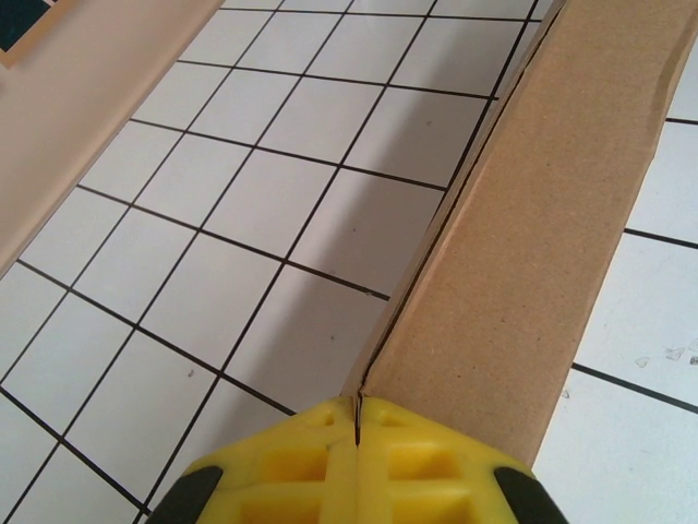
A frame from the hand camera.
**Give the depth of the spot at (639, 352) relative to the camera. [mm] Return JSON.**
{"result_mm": 247}

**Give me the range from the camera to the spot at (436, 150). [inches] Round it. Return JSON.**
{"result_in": 14}

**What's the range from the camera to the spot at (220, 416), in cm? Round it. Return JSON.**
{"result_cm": 30}

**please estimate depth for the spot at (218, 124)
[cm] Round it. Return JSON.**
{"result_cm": 46}

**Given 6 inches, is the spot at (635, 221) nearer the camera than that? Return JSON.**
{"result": false}

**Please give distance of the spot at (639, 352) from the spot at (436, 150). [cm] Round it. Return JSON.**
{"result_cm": 21}

